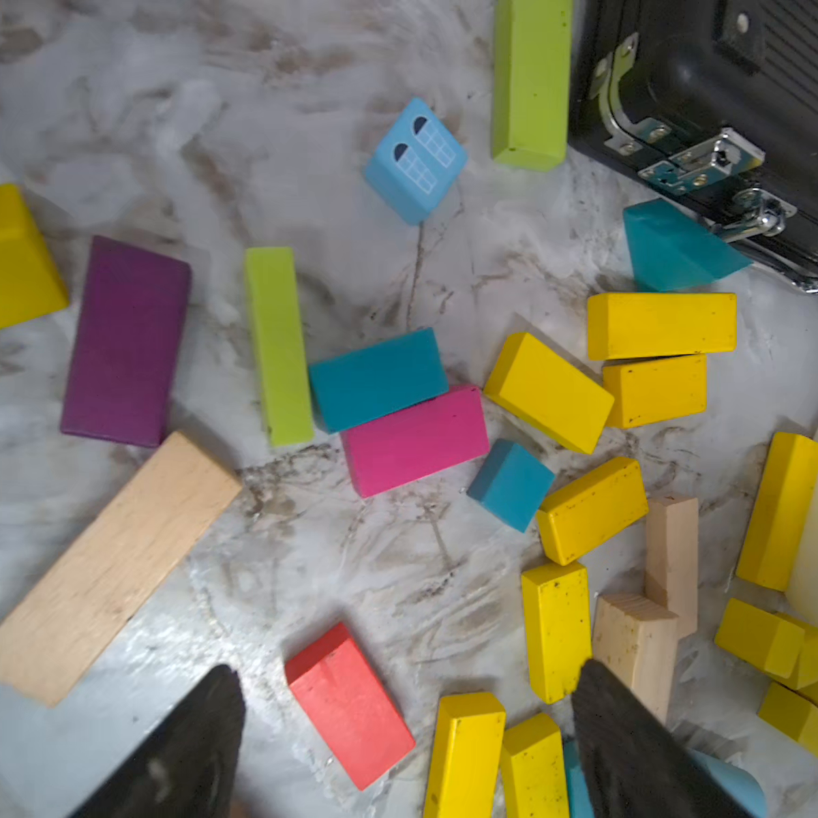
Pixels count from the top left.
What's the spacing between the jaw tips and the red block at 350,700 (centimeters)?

10.8 cm in a straight line.

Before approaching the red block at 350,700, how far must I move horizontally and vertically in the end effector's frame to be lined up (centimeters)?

Go 2.4 cm to the left and 8.9 cm down.

